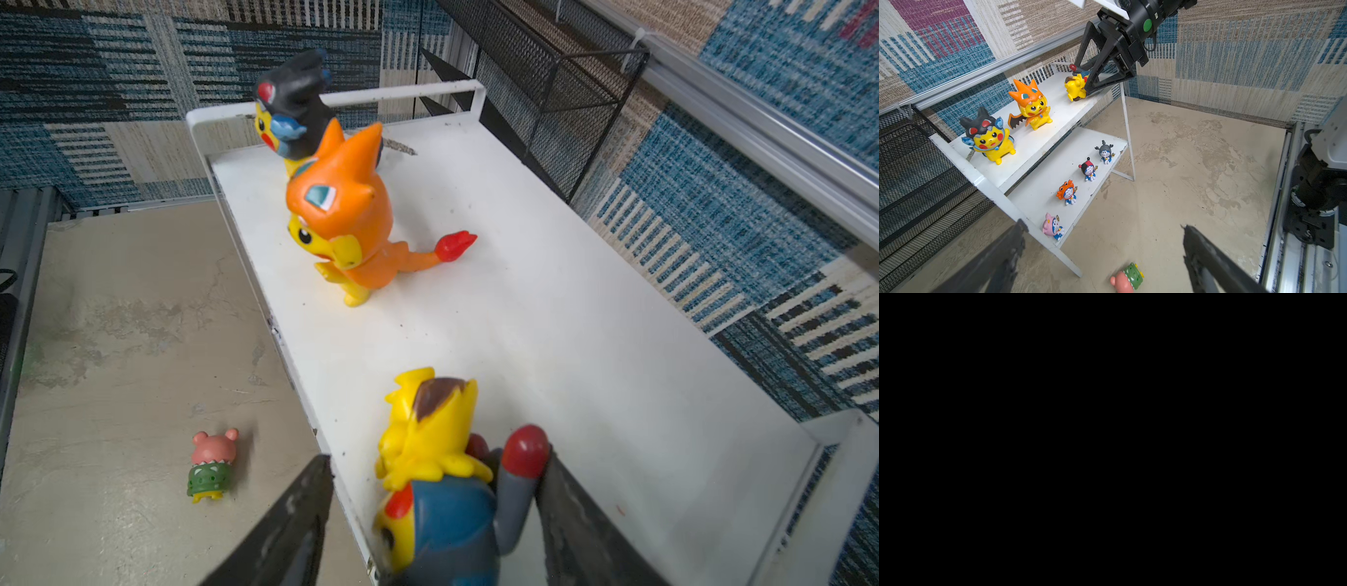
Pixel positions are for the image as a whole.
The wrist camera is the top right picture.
> In the wrist camera's image, what's the vertical gap between the pink-and-green toy seen at [1128, 278] and the gripper's pointing direction?
Down by 303 millimetres
> What's the sideways correction so the jaws line up with the pink-and-green toy seen at [1128, 278]?
Right by 55 millimetres
> How far in front of the end effector tip, along its axis, is the pink-and-green toy seen at [1128, 278]?
124 millimetres
